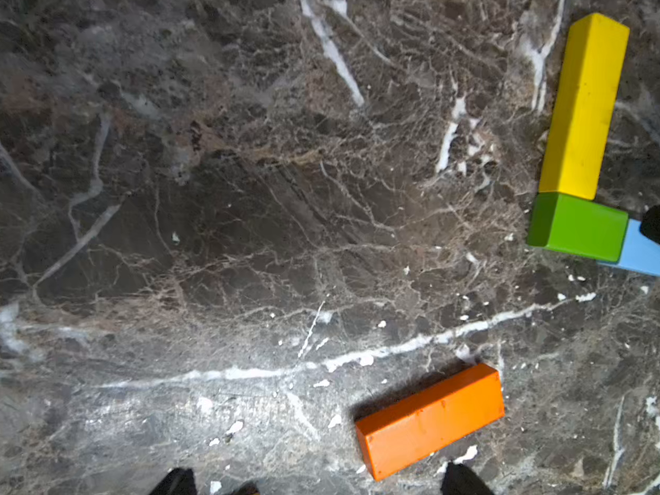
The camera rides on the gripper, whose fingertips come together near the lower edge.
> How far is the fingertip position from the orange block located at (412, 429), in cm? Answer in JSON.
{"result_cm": 11.6}
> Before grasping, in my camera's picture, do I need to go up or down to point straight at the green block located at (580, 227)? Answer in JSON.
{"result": "up"}
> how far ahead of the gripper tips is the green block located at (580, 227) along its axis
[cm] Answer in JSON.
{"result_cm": 13.6}
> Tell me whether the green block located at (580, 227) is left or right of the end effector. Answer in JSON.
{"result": "right"}
